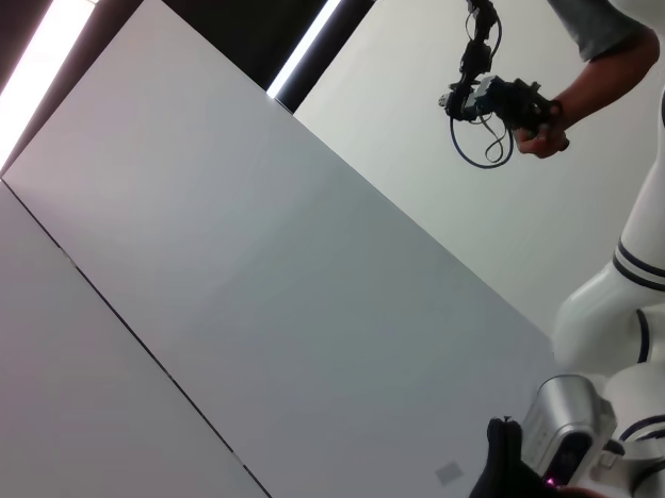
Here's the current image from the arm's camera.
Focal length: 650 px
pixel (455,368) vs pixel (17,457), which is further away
Pixel (455,368).
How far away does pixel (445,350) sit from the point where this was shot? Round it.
About 82 cm.
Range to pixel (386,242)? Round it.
About 87 cm.
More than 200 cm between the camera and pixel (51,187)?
Nope.
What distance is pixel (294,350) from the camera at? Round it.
About 89 cm.
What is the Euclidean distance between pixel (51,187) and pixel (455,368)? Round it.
About 71 cm.
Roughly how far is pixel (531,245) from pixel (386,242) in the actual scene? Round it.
About 182 cm.
